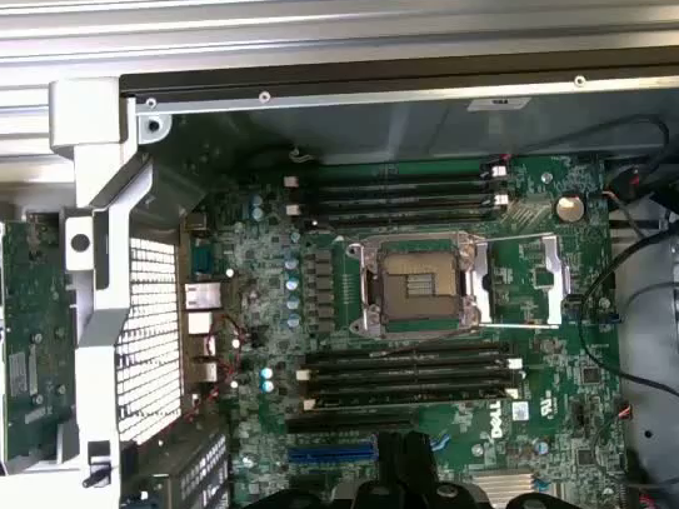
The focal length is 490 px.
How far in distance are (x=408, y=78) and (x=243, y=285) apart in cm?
20.6

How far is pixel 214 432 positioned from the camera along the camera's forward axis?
12.94 inches

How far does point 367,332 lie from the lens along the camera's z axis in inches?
14.01

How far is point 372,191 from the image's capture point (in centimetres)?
36.1

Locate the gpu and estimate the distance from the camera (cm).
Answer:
(34,330), 32.6 cm

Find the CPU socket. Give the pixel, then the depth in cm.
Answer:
[414,284], 35.6 cm

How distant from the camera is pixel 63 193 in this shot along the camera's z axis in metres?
0.392

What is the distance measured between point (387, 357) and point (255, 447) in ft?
0.380

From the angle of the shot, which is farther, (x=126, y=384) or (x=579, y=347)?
(x=579, y=347)

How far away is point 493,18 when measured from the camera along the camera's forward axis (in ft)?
1.273

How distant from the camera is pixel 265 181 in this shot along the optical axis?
36.7 centimetres

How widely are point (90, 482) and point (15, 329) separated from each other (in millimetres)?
148

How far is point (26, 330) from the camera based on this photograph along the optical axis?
318 millimetres

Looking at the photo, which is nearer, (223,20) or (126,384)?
(126,384)

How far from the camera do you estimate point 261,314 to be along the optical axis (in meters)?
0.362

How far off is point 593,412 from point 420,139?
232mm

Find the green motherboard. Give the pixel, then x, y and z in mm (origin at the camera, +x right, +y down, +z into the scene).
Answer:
(583, 379), at (177, 91, 348)

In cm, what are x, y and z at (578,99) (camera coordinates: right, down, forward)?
(11.1, -7.2, 22.3)

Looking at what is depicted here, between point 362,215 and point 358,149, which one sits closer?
point 358,149

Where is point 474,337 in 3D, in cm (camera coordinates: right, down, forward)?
(9.8, 6.0, 35.3)
